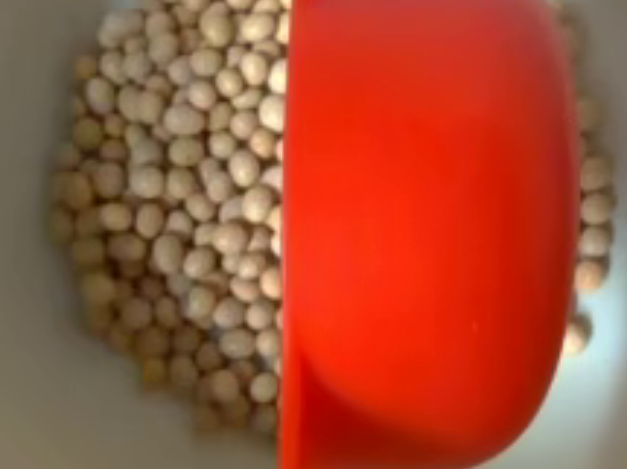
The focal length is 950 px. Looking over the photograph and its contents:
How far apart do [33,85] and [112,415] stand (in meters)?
0.070

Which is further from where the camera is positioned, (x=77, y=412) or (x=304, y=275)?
(x=77, y=412)

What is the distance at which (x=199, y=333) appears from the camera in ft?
0.657

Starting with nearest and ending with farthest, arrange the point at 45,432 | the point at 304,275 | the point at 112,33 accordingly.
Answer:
1. the point at 304,275
2. the point at 45,432
3. the point at 112,33

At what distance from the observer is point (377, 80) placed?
9.7 centimetres

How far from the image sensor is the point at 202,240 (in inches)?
7.85

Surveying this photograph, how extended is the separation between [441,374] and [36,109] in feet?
0.438

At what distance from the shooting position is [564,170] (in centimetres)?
10.1

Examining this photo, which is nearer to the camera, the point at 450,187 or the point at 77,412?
the point at 450,187

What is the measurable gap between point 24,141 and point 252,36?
0.172ft

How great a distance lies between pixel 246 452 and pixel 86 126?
78 millimetres

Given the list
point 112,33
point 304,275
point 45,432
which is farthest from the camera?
point 112,33

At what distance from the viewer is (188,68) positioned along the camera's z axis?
20.4cm

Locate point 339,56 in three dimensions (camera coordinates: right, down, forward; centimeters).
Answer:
(0.2, -1.8, 9.8)

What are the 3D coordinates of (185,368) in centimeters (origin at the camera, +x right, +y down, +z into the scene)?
(-2.8, 2.9, 20.0)

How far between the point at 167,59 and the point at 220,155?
2.4 centimetres

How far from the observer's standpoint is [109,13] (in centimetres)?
20.7

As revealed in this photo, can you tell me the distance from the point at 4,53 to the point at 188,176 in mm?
43

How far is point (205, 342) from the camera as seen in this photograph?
20.1cm

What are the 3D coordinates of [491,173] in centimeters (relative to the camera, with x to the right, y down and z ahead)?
(1.7, -0.6, 9.6)

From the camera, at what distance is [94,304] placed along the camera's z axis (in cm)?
20.0

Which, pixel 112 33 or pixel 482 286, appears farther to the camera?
pixel 112 33

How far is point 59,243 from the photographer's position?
0.204m
